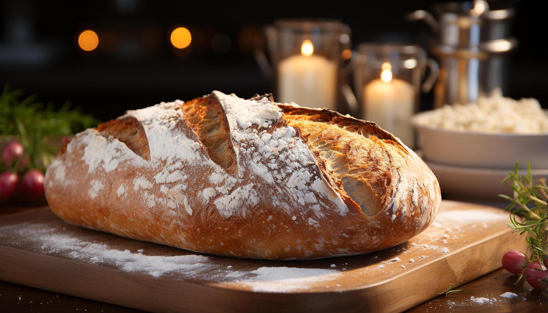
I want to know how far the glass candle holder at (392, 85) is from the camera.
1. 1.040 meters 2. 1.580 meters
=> 1. 1.040 meters
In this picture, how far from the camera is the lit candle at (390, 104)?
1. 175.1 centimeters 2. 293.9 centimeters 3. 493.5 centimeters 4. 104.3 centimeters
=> 4. 104.3 centimeters
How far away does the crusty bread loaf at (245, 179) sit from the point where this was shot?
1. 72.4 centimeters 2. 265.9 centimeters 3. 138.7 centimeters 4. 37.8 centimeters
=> 1. 72.4 centimeters
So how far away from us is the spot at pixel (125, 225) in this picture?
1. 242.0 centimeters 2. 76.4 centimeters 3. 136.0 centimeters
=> 2. 76.4 centimeters
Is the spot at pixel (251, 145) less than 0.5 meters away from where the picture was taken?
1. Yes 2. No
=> 2. No
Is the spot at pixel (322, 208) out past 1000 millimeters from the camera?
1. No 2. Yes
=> 1. No
